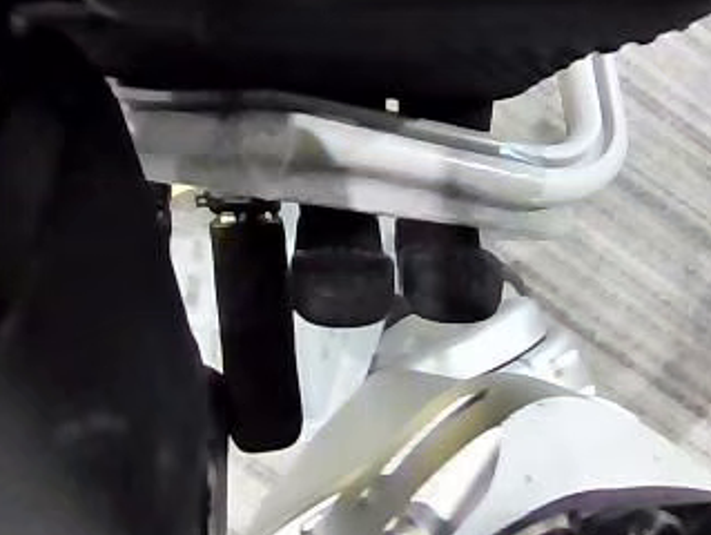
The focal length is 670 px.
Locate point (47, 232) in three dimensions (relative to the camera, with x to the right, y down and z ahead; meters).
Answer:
(-0.023, -0.003, 0.050)

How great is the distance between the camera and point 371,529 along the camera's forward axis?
5.19 inches

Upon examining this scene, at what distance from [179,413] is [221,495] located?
0.021 metres

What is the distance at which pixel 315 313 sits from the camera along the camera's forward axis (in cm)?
11.6

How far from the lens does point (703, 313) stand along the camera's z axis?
24.21 inches

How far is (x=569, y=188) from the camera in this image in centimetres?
10.5

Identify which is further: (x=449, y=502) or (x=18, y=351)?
(x=449, y=502)

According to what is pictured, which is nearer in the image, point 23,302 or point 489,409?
point 23,302

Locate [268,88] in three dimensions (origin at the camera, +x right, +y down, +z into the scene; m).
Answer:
(-0.011, -0.022, 0.081)

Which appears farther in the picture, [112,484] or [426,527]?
[426,527]

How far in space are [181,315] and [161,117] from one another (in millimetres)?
31

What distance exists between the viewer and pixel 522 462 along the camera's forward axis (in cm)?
12.1

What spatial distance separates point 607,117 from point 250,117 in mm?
58

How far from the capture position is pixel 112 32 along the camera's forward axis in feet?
0.189

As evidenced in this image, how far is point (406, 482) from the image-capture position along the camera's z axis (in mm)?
142

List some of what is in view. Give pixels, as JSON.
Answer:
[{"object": "bright metal wire handle", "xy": [531, 163]}]

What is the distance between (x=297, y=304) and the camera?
116mm

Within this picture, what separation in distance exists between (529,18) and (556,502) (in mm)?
78
